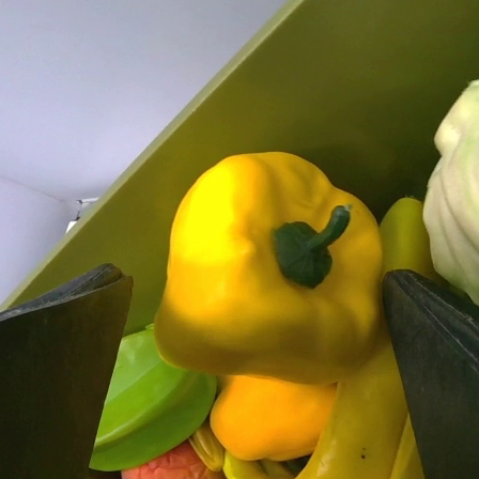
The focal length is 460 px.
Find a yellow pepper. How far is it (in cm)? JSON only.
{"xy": [272, 313], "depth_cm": 12.1}
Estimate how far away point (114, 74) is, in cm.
37.1
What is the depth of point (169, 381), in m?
0.203
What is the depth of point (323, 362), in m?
0.135
